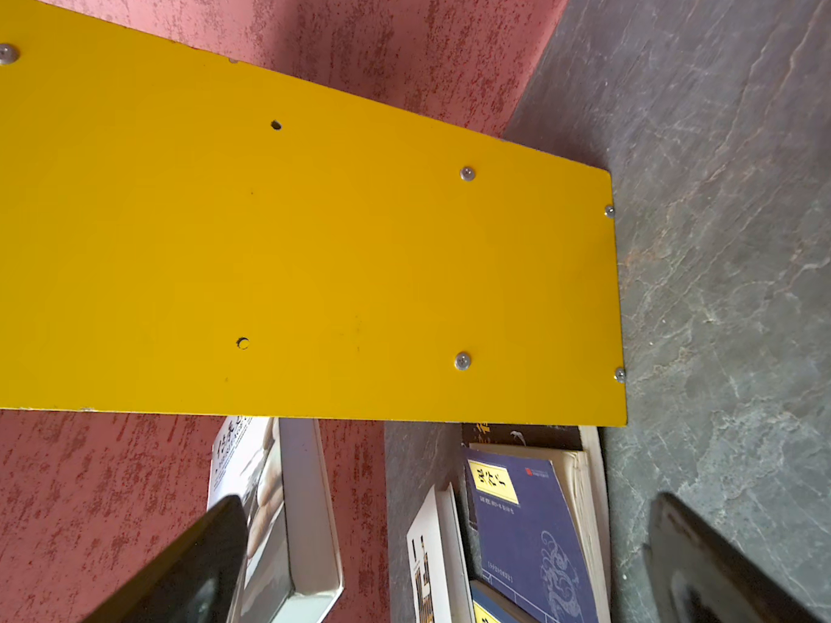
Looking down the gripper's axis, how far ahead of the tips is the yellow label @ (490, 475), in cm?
21.9 cm
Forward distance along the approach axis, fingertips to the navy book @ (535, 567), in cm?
15.0 cm
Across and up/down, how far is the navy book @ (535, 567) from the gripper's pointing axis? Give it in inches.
3.3 in to the right / 10.6 in down
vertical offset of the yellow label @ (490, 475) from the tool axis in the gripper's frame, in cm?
24.7 cm down
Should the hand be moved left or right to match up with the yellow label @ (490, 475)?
right
